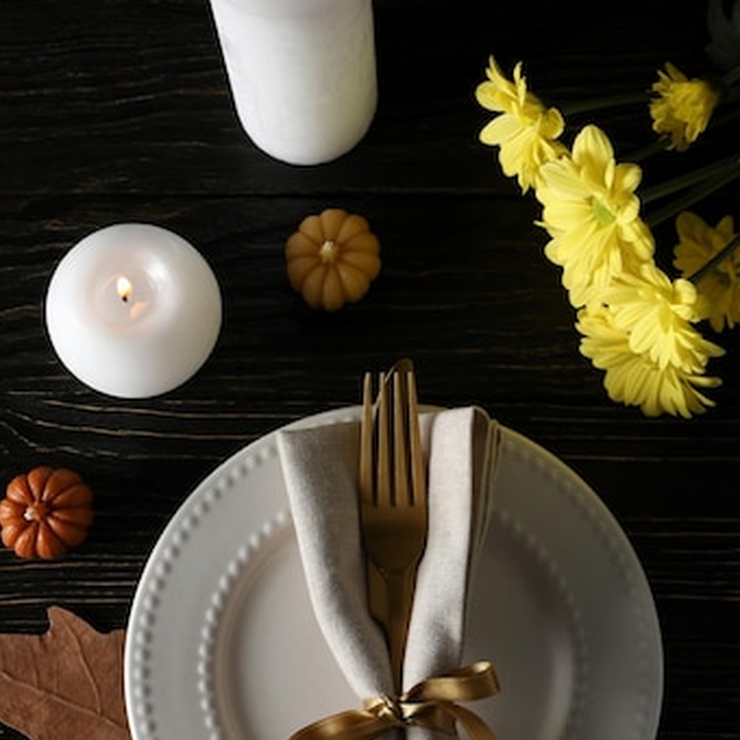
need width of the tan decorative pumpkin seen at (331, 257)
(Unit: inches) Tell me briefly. Around 1.3 inches, I'd say.
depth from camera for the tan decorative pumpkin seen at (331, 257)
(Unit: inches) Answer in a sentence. The camera is 34.5 inches from the tan decorative pumpkin seen at (331, 257).
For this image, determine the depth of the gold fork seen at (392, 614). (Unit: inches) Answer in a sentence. I'd say 32.5 inches.
